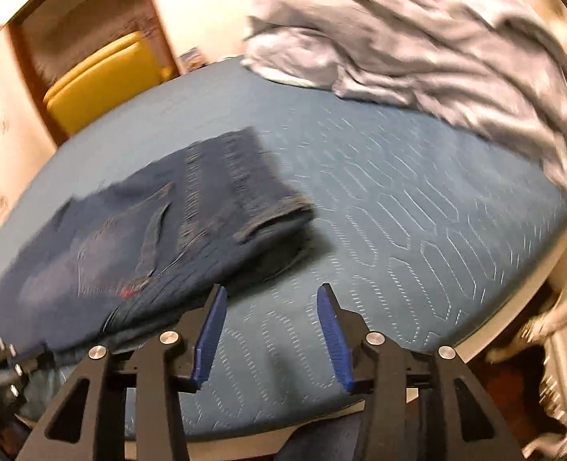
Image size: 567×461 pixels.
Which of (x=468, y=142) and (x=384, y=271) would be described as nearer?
(x=384, y=271)

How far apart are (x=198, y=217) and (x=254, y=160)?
0.265 ft

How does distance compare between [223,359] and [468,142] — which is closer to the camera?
[223,359]

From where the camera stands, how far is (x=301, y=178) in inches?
10.62

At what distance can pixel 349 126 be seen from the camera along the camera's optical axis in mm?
336

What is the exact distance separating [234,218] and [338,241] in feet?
0.29

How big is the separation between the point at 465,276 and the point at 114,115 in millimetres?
1612

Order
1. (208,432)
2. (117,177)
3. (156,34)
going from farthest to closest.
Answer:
1. (156,34)
2. (117,177)
3. (208,432)

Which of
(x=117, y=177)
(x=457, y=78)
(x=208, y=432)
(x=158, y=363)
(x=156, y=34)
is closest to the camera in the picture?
(x=158, y=363)

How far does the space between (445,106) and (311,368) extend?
16.23 inches

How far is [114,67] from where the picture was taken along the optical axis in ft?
3.39

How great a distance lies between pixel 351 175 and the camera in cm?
25.8

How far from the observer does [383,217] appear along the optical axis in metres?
0.21

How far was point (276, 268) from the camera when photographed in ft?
0.64

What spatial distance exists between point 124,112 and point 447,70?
4.521 feet

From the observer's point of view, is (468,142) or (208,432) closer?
(208,432)

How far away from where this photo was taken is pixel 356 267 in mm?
186

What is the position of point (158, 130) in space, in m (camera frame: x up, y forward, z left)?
(0.258, 0.536, 0.317)

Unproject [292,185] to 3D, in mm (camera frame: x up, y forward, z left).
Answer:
(48, 264, -9)

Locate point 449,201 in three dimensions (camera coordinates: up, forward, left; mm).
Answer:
(30, 208, -168)

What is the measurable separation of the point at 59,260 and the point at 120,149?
42.8 cm

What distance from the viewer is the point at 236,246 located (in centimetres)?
17.8

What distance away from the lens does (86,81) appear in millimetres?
995
